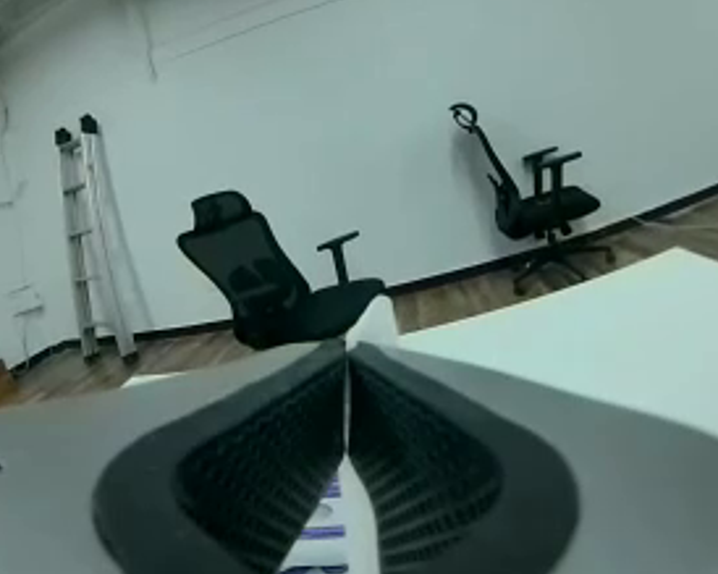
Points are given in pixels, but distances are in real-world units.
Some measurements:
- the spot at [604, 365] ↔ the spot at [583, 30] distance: 2.7 m
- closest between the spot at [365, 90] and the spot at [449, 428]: the spot at [449, 428]
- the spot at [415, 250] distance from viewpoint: 2.6 m
